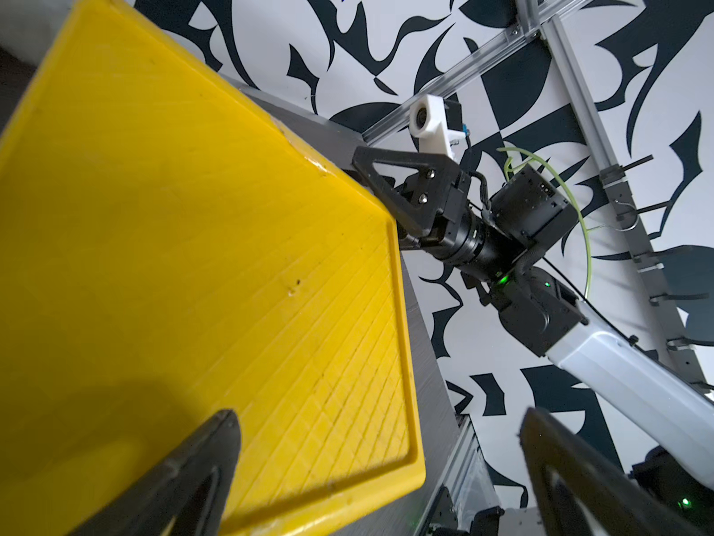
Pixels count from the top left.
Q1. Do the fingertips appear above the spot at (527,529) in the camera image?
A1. Yes.

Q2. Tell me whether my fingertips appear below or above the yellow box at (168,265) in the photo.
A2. Below.

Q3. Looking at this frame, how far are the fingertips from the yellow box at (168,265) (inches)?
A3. 3.6 in.

